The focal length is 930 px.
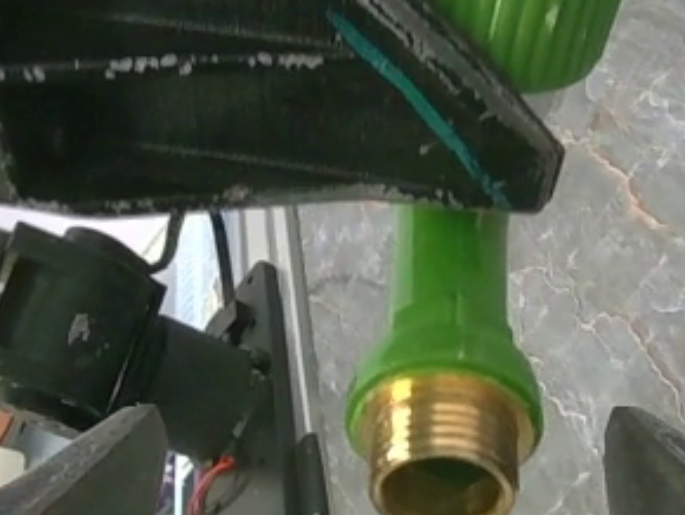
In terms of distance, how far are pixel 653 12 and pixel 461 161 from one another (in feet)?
0.838

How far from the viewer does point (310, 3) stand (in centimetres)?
12.4

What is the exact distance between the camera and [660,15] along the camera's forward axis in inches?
13.82

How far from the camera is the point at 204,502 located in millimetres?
464

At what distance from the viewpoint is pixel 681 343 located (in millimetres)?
272

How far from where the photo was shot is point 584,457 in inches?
11.19

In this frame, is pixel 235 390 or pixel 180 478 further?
pixel 180 478

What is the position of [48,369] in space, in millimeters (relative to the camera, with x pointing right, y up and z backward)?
(-124, -48, -397)

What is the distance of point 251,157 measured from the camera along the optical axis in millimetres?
142

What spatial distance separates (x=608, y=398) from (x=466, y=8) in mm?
191

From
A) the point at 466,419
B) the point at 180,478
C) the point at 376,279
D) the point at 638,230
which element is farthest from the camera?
the point at 180,478

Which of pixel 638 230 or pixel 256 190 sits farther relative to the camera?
pixel 638 230

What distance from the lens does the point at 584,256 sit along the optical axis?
1.072 feet

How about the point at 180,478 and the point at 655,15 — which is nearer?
the point at 655,15

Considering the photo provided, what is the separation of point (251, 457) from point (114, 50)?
1.129 feet

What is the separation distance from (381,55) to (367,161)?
0.019m

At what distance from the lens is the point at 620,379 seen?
0.940ft

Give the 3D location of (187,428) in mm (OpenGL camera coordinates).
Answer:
(-74, -83, -447)

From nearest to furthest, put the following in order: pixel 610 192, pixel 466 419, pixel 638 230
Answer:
pixel 466 419, pixel 638 230, pixel 610 192

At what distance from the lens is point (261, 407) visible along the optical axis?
1.512ft

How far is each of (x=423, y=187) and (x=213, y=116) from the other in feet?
0.108

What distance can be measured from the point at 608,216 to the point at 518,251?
0.045 metres

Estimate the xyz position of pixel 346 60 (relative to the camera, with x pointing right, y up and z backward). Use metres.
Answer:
(0.001, 0.027, -0.129)
